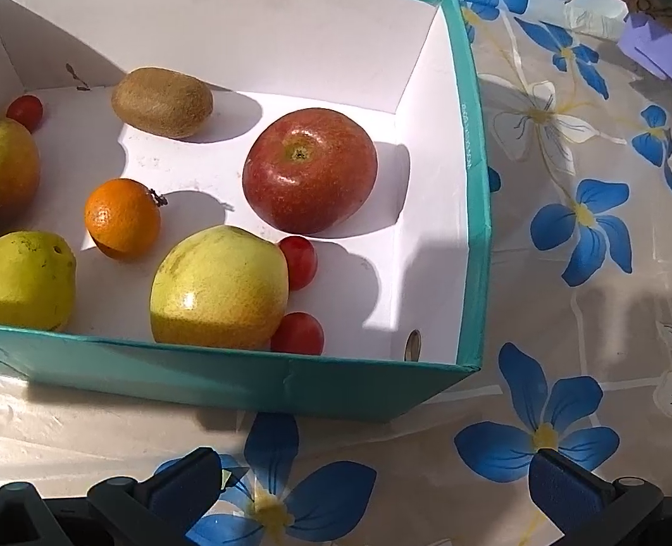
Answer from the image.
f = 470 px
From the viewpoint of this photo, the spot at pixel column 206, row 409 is two hundred eleven millimetres away.
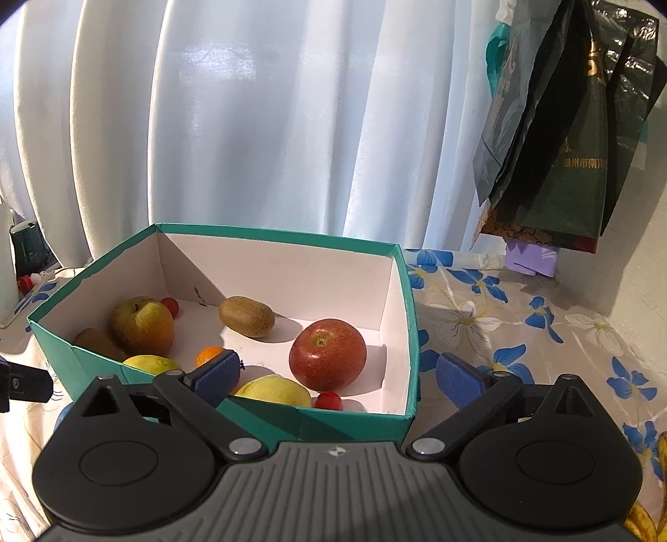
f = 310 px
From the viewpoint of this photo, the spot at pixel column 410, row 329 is one hundred ninety-three millimetres away.
